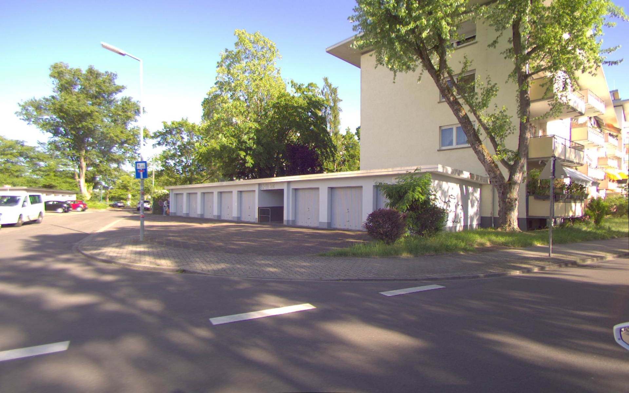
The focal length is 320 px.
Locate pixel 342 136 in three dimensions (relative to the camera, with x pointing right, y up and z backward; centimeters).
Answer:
(434, 1013, -5416)

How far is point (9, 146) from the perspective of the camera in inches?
1930

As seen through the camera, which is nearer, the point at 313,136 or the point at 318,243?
the point at 318,243

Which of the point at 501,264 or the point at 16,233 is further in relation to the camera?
the point at 16,233

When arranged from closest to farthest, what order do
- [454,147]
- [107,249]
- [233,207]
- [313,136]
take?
[107,249], [454,147], [233,207], [313,136]

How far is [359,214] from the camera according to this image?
634 inches

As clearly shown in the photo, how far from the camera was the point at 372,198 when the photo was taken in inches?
605

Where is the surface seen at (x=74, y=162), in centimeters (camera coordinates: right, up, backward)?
(-4219, 609, -5606)

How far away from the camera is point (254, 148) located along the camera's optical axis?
92.3ft

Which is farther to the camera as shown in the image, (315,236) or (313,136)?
(313,136)

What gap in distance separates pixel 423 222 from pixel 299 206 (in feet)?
30.8

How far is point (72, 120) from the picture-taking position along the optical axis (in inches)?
2034

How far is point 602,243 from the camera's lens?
41.2ft

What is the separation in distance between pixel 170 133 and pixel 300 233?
164 feet

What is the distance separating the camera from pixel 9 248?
30.4ft

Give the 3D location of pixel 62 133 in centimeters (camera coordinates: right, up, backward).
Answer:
(-4137, 1014, -5236)

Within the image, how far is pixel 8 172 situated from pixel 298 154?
51947 mm

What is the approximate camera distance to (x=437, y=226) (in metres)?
11.6

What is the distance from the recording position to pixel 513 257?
368 inches

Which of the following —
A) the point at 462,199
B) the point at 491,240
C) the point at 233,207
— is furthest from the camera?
the point at 233,207

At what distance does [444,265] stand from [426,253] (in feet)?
4.38

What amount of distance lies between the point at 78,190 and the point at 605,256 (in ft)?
218

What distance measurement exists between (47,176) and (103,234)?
52.0m
